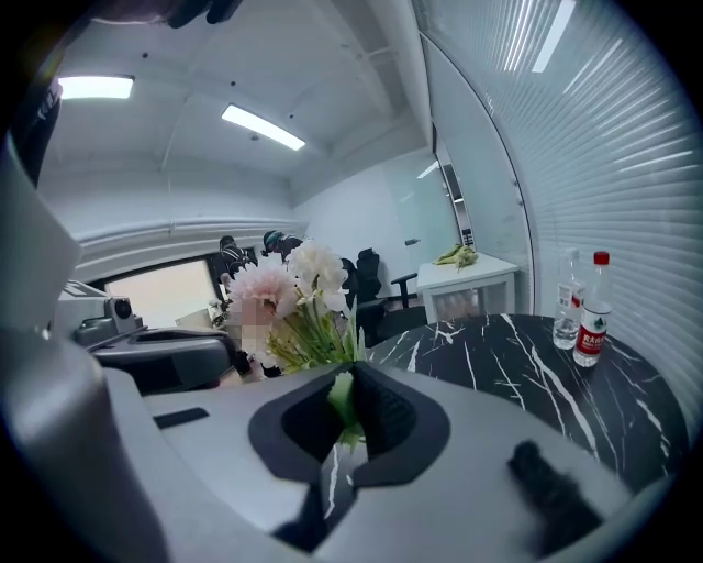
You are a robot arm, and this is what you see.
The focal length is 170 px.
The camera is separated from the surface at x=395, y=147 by 241cm.
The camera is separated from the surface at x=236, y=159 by 220cm.
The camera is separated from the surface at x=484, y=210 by 101cm.
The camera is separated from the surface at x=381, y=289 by 312cm.
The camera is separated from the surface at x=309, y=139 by 241cm.
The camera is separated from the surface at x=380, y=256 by 297cm.
